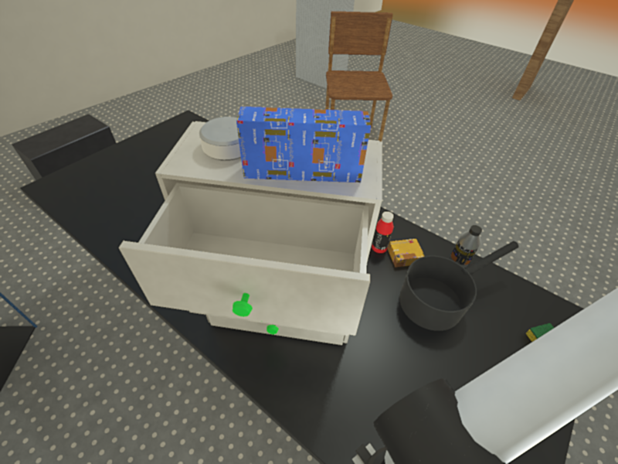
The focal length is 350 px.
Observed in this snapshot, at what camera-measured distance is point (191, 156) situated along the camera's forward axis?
57.8cm

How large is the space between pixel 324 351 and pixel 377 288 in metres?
0.238

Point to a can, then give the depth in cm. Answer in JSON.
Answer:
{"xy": [220, 138], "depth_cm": 55.3}

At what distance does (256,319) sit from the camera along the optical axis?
54.1 centimetres

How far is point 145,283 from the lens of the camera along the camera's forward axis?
512 mm

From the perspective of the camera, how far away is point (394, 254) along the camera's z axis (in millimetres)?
1020

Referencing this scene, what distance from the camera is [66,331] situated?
64.96 inches

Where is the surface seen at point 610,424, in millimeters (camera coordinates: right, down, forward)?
(1243, 791, 1449)

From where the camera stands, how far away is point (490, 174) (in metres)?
2.587

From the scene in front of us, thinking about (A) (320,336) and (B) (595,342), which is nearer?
(B) (595,342)

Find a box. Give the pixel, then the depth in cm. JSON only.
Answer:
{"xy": [405, 252], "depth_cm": 101.8}

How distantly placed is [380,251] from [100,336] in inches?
54.81

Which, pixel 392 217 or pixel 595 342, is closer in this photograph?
pixel 595 342

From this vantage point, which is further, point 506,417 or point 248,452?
point 248,452

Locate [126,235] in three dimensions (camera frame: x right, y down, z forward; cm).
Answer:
(-55.8, 1.1, 107.4)

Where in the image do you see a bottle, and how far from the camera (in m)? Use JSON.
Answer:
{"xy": [466, 246], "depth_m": 0.965}

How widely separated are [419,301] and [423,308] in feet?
0.075

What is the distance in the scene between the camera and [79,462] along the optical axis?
4.268ft

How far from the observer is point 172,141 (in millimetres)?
1425

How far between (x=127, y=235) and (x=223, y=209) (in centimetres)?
62.2
